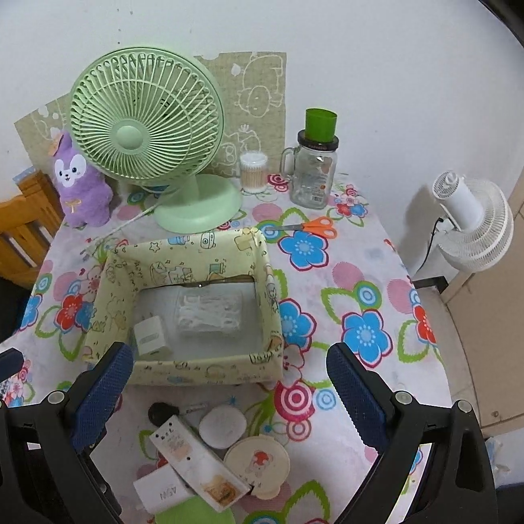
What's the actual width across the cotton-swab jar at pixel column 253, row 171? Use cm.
5

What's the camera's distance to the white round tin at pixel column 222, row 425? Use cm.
24

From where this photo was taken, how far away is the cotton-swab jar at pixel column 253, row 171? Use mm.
449

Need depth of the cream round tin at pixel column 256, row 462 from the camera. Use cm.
22

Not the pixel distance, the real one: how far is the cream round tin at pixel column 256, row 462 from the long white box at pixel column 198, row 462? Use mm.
64

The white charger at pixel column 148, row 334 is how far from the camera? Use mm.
293

